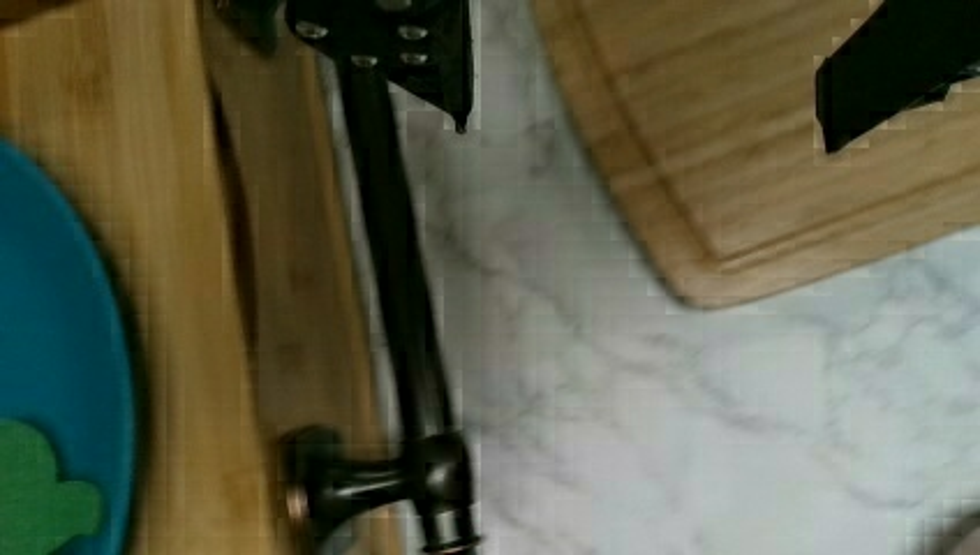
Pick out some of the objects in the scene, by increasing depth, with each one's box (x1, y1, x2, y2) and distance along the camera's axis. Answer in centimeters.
- green object: [0, 421, 102, 555], 22.7 cm
- blue plate: [0, 141, 136, 555], 24.6 cm
- wooden cutting board: [0, 0, 384, 555], 25.3 cm
- wooden cutting board: [534, 0, 980, 308], 34.4 cm

